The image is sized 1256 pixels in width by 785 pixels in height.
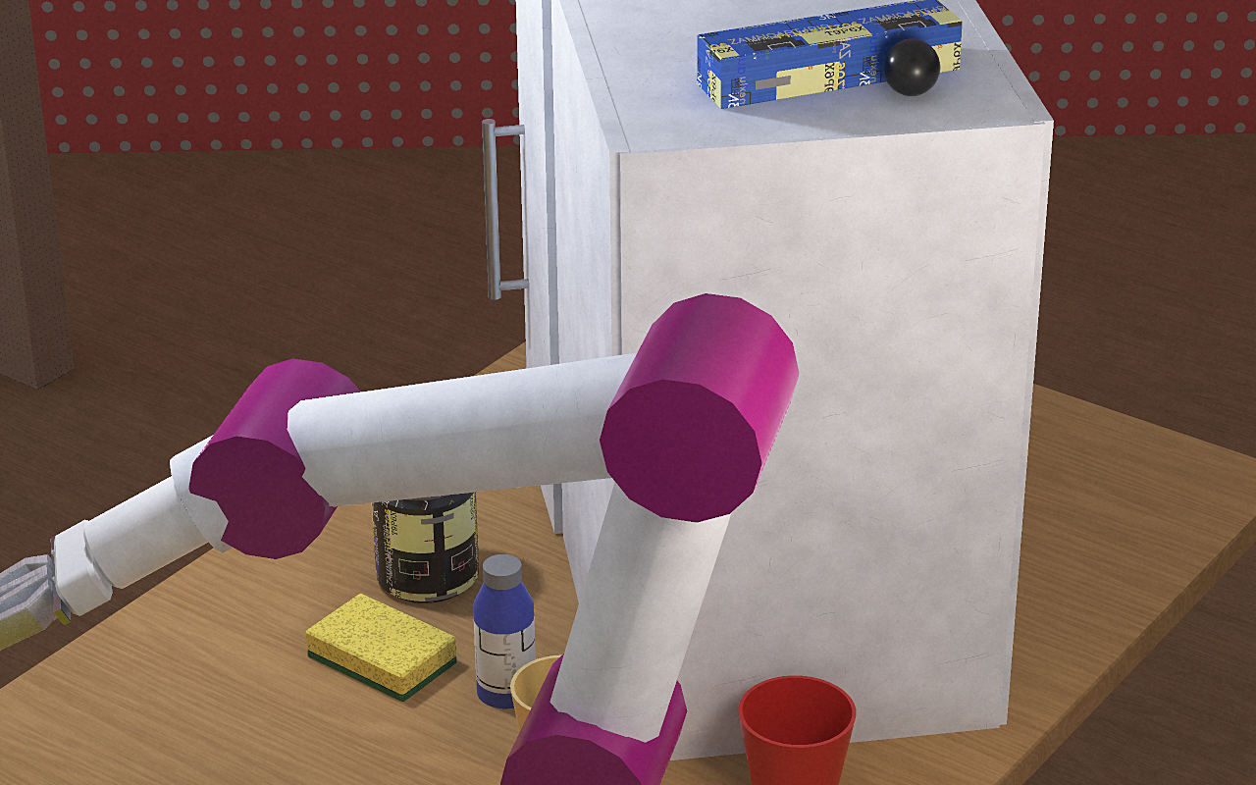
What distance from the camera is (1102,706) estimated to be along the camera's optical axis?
369.4 cm

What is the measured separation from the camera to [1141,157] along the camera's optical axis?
5076mm

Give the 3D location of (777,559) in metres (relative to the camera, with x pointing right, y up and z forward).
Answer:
(0.111, -0.124, 2.095)

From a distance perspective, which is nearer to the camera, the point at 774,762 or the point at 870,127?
the point at 870,127

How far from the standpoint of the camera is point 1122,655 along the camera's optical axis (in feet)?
7.514

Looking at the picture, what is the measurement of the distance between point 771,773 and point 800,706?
0.243 feet

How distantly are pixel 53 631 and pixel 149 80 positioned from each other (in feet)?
4.886

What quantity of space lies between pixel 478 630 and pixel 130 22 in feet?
9.861

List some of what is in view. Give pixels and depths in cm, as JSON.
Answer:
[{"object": "box", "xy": [819, 51], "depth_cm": 196.9}, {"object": "ball", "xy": [912, 67], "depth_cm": 195.5}]

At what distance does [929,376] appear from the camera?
2032 millimetres

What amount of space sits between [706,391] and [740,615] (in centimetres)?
48.7

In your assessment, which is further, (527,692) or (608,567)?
(527,692)

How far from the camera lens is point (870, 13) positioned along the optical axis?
2010 millimetres

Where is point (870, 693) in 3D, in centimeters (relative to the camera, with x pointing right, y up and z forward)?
(18.6, -23.1, 217.2)

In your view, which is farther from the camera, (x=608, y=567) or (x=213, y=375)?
(x=213, y=375)

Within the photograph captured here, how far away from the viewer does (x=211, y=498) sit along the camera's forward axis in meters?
1.954

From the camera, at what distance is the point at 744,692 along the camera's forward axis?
2153 mm

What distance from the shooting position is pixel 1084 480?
2514 millimetres
